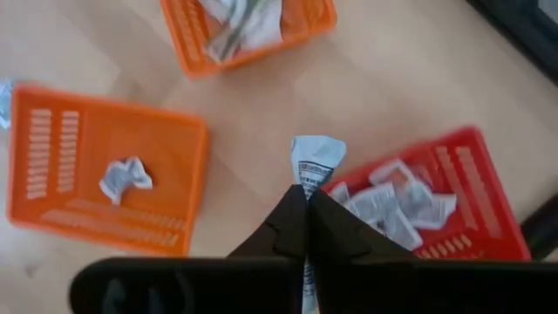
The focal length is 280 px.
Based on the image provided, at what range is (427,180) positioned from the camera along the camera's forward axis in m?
0.25

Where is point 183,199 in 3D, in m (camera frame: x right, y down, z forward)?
(-0.091, 0.041, 0.273)

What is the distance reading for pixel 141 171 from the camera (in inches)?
10.63

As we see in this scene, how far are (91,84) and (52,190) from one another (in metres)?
0.10

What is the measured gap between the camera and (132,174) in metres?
0.27

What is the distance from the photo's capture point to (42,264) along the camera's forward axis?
0.964ft

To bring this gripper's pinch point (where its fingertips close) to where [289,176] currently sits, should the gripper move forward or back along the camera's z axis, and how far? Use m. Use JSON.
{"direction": "forward", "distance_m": 0.156}

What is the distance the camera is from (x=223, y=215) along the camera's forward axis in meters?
0.28

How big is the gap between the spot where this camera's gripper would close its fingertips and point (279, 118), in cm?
16.0

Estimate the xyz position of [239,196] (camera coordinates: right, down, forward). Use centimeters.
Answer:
(-3.7, 3.8, 27.2)

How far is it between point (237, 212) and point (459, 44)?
0.810 feet

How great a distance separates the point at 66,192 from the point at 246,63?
20.9cm

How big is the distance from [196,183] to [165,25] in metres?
0.15

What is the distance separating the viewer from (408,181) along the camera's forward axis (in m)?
0.24

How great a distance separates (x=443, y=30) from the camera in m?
0.24

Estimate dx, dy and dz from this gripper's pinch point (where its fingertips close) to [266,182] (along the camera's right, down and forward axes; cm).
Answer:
(-2.2, 0.6, 15.8)

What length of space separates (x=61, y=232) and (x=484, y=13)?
0.40 m

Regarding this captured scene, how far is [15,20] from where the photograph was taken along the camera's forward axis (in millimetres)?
261

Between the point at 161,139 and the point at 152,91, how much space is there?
4.6 centimetres

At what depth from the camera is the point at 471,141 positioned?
0.20m

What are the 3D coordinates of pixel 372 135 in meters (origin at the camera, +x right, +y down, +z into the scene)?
(0.085, -0.019, 0.254)

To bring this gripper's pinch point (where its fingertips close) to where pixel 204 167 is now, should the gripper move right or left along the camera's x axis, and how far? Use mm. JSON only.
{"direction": "left", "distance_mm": 78}

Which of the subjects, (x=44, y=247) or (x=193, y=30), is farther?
(x=44, y=247)
